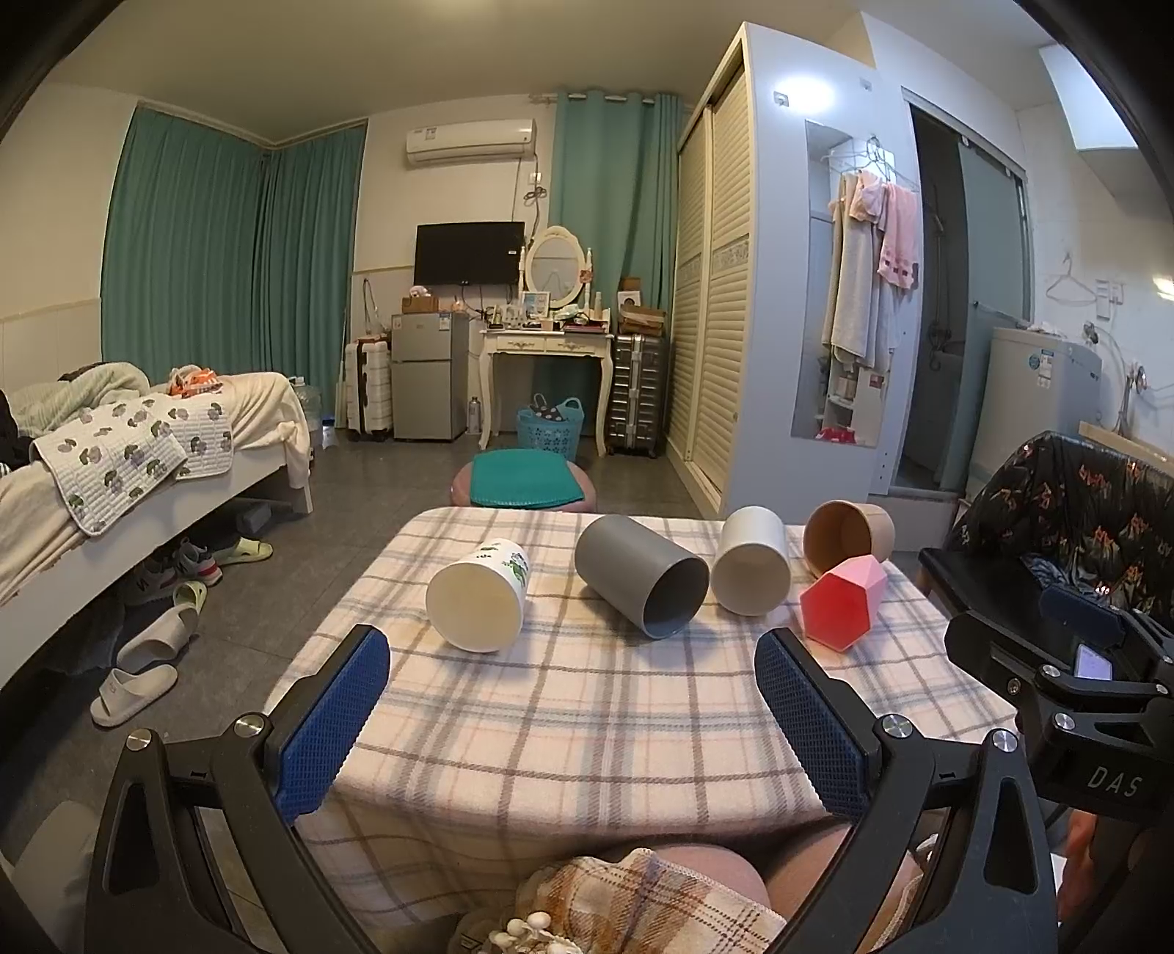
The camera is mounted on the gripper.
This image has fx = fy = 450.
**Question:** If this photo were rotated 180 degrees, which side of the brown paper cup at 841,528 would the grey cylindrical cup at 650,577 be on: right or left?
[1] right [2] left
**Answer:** 1

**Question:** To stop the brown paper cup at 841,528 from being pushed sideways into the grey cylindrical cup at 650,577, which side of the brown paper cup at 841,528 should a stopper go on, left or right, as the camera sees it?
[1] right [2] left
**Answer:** 2

